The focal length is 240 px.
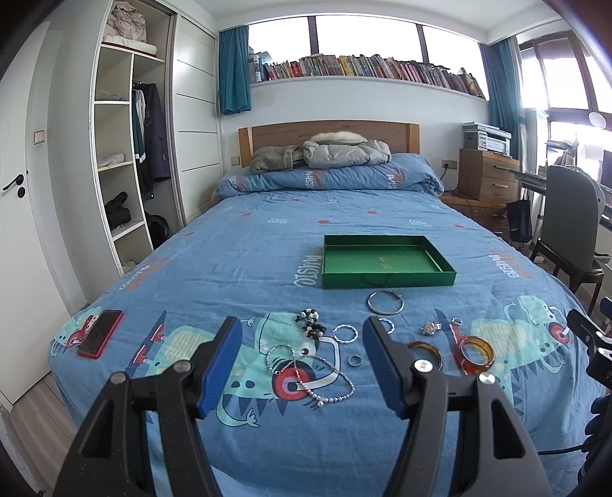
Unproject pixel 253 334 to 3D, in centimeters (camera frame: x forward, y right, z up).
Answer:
(38.1, -8.4, -13.2)

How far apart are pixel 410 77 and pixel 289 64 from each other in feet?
3.60

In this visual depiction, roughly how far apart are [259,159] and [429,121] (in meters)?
1.54

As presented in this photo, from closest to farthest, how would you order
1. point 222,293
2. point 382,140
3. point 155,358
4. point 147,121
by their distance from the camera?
point 155,358, point 222,293, point 147,121, point 382,140

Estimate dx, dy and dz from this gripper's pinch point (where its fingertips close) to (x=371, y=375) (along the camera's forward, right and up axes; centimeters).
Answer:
(16.4, 9.8, -13.2)

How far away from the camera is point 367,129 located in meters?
1.70

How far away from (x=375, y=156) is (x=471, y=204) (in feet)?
3.02

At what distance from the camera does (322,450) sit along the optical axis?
206mm

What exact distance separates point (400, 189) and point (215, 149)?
160.3 cm

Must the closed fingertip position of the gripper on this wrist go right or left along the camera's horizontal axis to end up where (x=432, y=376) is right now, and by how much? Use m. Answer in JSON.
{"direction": "right", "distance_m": 0.045}

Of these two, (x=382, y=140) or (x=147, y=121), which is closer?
(x=147, y=121)

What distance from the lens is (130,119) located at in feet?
2.97

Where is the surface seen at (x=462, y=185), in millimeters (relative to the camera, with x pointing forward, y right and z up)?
(1741, 1483, 666)

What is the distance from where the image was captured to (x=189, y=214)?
1.56 metres

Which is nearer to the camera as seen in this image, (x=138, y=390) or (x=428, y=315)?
(x=138, y=390)

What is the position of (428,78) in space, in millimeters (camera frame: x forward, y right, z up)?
(1444, 1144, 1632)

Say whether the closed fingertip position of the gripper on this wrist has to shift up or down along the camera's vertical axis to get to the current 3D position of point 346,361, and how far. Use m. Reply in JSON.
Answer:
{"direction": "down", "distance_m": 0.120}

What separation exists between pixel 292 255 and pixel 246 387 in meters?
0.40

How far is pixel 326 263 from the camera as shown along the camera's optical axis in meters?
0.57

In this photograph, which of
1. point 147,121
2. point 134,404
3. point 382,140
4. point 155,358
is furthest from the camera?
point 382,140

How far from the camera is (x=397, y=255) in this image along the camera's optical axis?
59.3 cm

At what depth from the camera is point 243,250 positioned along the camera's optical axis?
0.69 m

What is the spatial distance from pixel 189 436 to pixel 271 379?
0.29 metres

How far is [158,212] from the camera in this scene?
1.50 m

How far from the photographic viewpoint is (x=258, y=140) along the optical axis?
6.091 ft

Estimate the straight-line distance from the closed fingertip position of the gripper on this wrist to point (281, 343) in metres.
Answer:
0.26

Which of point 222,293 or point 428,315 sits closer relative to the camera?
point 428,315
